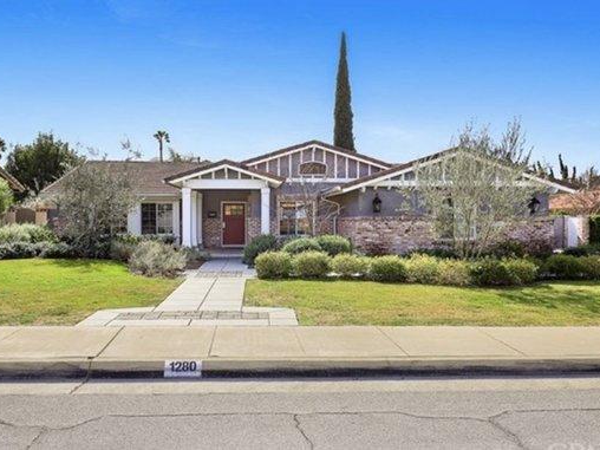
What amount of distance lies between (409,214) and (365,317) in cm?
1104

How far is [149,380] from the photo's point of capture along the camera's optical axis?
6011 mm

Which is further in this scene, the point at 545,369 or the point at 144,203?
the point at 144,203

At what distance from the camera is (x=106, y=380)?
19.7 ft

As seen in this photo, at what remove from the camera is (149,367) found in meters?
6.19

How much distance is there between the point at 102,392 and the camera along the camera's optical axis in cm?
556

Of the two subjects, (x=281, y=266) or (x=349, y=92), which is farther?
(x=349, y=92)

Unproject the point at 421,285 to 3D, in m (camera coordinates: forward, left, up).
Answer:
(12.83, -2.83, -1.41)

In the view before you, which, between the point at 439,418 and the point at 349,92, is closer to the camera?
the point at 439,418

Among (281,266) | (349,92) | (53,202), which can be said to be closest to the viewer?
(281,266)

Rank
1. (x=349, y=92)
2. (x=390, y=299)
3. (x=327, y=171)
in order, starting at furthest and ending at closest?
(x=349, y=92), (x=327, y=171), (x=390, y=299)

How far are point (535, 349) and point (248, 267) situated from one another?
1119cm

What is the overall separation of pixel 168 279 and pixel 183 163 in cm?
1699

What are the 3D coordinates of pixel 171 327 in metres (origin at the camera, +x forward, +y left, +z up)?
(8.07, 1.92, -1.53)

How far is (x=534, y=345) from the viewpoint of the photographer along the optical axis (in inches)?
286

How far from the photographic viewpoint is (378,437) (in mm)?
4398

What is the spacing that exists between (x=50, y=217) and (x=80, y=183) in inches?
339

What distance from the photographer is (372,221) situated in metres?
18.8

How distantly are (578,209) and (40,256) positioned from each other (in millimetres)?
16666

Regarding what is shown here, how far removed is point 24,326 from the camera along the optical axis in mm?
7986

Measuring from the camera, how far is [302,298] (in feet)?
35.5

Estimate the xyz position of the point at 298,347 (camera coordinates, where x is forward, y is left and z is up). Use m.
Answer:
(6.94, 0.02, -1.57)

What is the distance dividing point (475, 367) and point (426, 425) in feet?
6.30
